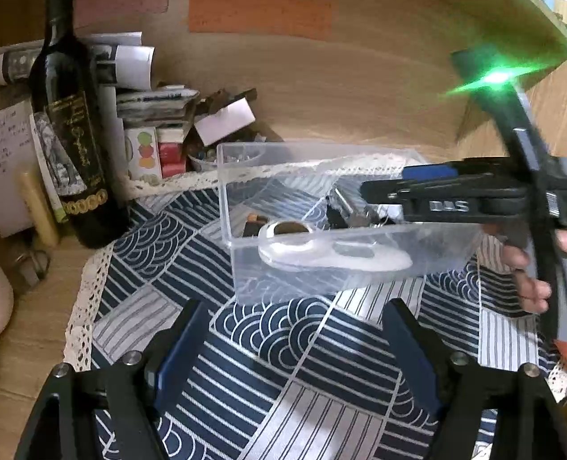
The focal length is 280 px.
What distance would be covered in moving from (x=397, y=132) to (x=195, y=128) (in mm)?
351

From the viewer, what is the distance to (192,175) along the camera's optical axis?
1.021ft

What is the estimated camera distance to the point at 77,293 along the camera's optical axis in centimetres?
20.1

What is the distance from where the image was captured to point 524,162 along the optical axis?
0.337 ft

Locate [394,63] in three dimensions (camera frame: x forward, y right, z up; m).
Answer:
(0.363, 0.179, 0.276)

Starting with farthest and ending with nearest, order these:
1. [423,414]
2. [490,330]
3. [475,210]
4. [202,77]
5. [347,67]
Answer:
[347,67], [202,77], [490,330], [423,414], [475,210]

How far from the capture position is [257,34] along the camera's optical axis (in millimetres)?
308

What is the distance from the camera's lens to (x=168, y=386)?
0.07 m

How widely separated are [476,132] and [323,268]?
46.5 cm

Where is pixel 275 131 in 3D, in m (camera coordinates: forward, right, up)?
(0.411, -0.014, 0.155)

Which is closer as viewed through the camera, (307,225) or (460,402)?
(460,402)

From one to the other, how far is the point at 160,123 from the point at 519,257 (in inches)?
13.60

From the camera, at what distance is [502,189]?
0.11 meters

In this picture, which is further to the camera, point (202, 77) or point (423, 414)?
point (202, 77)

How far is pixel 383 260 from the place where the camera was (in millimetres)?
215

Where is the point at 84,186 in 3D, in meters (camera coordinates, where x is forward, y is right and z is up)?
(0.205, -0.187, 0.040)

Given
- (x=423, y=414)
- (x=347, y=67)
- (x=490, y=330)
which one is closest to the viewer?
(x=423, y=414)

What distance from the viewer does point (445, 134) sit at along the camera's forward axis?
0.47m

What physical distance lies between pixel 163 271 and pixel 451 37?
56.6 centimetres

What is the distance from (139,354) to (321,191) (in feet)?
1.03

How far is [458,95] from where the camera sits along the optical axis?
411 mm

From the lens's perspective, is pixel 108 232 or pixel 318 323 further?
pixel 108 232

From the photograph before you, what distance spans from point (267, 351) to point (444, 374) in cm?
14.3
